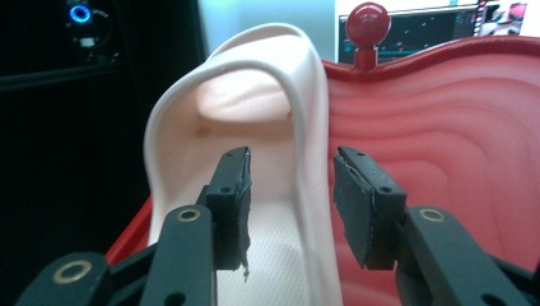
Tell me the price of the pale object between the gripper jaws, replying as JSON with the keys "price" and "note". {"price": null, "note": "The price can't be told from the photo."}
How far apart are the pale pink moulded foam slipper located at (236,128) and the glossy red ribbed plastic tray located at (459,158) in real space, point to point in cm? 13.4 centimetres.
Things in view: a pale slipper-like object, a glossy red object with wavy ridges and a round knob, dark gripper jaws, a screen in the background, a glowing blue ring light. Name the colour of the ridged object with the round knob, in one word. Red
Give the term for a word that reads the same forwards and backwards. A palindrome
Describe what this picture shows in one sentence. Two dark gripper jaws are positioned around the edge of a pale, slipper-like object that rests against a glossy red ridged surface, with a screen and a blue light in the background.
